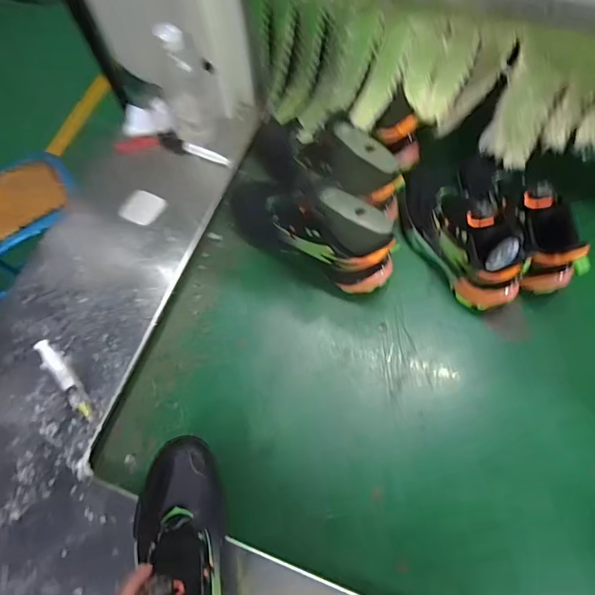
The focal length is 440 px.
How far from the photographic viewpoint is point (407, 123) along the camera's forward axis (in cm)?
62.9

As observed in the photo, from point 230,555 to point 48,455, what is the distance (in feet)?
0.846

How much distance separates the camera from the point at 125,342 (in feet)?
1.990

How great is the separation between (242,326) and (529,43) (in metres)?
0.523

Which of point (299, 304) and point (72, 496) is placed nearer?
point (72, 496)

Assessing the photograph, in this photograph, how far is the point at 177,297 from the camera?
658 millimetres

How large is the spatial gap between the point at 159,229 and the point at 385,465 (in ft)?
1.548

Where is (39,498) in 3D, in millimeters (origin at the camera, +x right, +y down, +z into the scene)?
(-312, 243, 528)

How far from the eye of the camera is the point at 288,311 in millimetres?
657

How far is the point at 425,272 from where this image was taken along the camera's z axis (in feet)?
2.162

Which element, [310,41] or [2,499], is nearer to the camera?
[2,499]

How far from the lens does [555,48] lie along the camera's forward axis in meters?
0.541

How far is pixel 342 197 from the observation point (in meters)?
0.543

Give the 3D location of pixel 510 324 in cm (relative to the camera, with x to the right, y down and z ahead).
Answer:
(30.1, 3.9, 61.9)

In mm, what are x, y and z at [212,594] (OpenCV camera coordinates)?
(-82, 287, 420)

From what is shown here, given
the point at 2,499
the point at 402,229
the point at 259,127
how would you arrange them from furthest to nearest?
the point at 259,127 > the point at 402,229 > the point at 2,499

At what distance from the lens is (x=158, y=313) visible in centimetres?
62.5

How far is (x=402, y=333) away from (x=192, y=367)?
11.92 inches

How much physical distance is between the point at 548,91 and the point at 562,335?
354mm

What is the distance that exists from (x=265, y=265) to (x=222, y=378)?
7.38 inches

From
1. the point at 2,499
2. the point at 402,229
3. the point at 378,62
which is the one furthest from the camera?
the point at 402,229

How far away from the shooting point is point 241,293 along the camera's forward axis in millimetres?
674

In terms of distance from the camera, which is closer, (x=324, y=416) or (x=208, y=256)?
(x=324, y=416)
